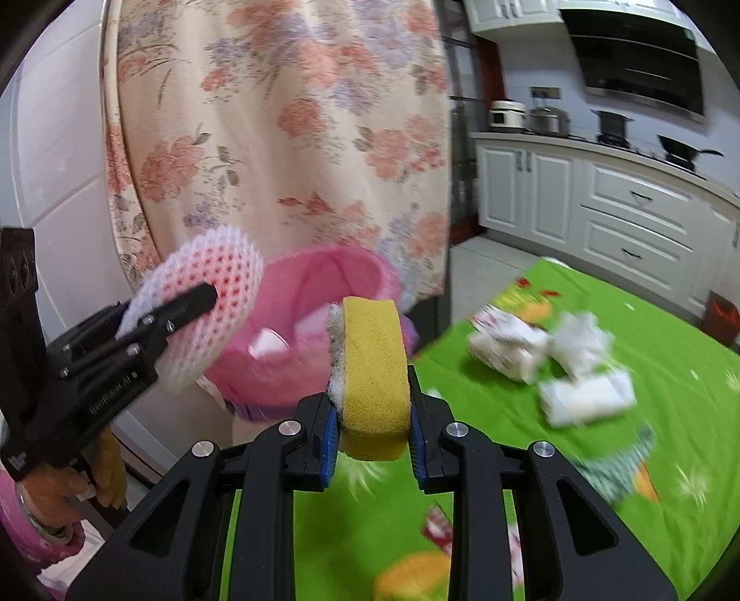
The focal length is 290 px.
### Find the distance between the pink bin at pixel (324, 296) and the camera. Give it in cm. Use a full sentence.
The range from the camera to the pink bin at pixel (324, 296) is 43.9 centimetres.

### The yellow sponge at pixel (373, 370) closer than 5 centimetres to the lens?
No.

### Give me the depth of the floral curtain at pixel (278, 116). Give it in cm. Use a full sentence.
In this image, the depth of the floral curtain at pixel (278, 116) is roughly 37.5 centimetres.

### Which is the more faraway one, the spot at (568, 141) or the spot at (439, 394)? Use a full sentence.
Given the spot at (568, 141) and the spot at (439, 394), the farther one from the lens is the spot at (568, 141).

